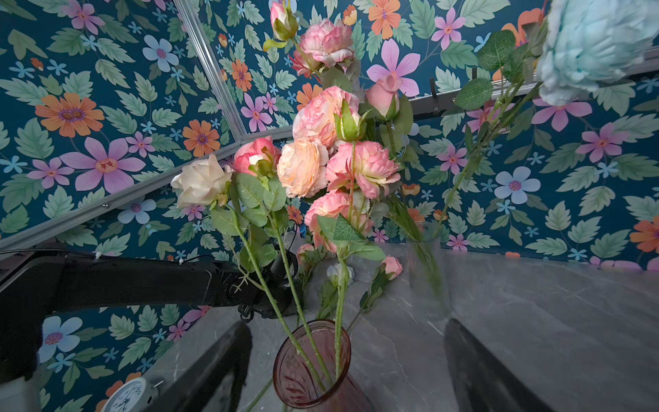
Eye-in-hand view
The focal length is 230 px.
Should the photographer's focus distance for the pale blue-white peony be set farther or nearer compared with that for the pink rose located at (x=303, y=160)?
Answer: nearer
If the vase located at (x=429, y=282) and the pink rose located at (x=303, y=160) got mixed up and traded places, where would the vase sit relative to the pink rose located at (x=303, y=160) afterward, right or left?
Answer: left
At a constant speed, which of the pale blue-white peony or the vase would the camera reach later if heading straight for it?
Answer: the vase
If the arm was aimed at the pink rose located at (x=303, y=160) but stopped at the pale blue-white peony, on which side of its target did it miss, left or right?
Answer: right
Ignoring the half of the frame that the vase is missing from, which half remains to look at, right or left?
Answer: right
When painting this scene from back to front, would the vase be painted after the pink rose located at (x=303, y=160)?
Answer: no
